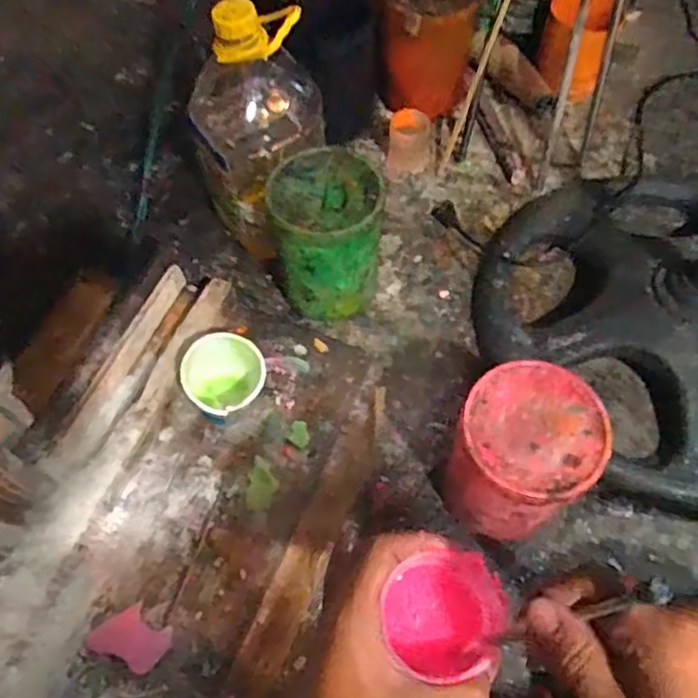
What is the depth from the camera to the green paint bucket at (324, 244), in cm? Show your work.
Opposite edges: (324, 146), (324, 321)
Physical size across the view ≈ 22.4 cm
Size in pixels = 321 - 146 = 175 px
Focal length ≈ 660 px
Depth = focal length * physical size / size in pixels = 660 * 22.4 / 175 = 84.5 cm
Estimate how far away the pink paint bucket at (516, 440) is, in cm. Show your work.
Opposite edges: (519, 360), (519, 540)
Physical size across the view ≈ 18.5 cm
Size in pixels = 540 - 360 = 180 px
Depth = focal length * physical size / size in pixels = 660 * 18.5 / 180 = 67.8 cm
